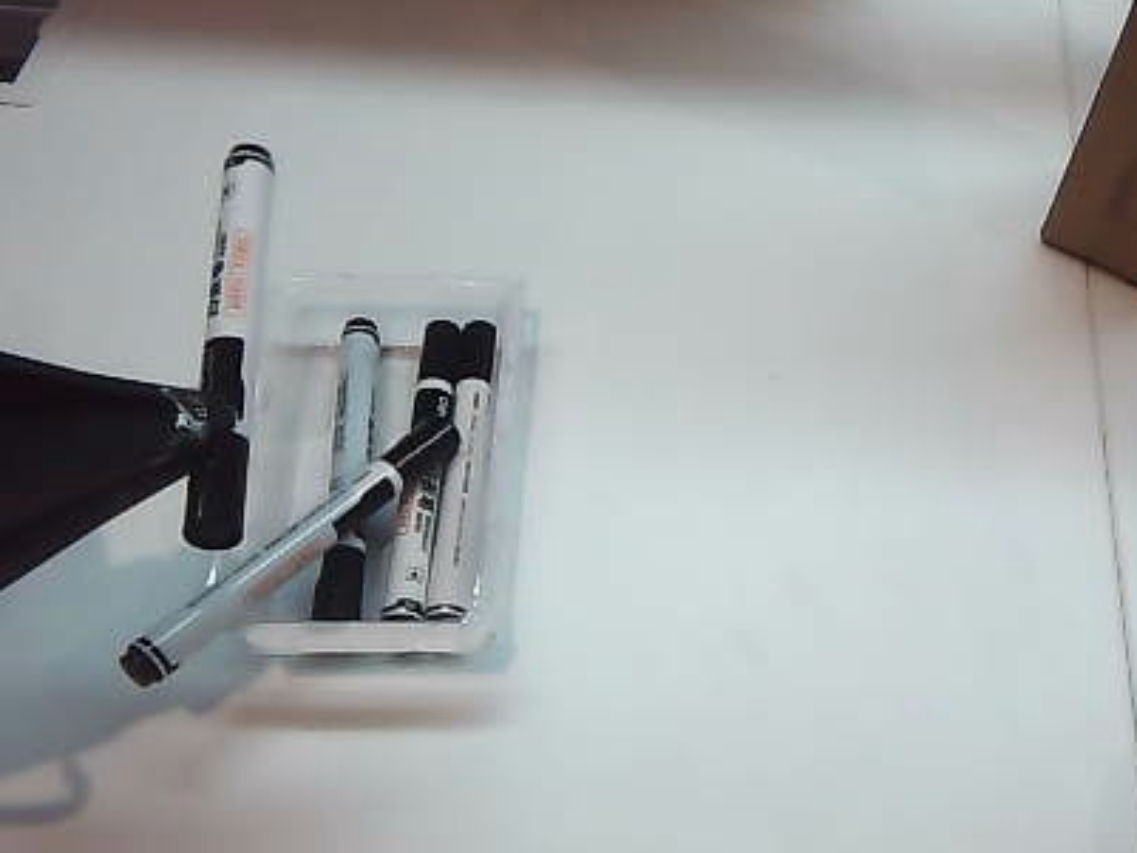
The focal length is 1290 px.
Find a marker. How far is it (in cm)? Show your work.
Position in the image: (165, 647)
Edges: (128, 676), (450, 426)
Apparent size = sqrt((450 - 128)^2 + (676 - 426)^2) = 408 px
Real size: about 14.4 cm
Distance = focal length * real size / apparent size = 1290 * 14.4 / 408 = 45.5 cm
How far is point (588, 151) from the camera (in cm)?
62.3
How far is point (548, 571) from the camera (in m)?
0.49
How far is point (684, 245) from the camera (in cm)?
59.3
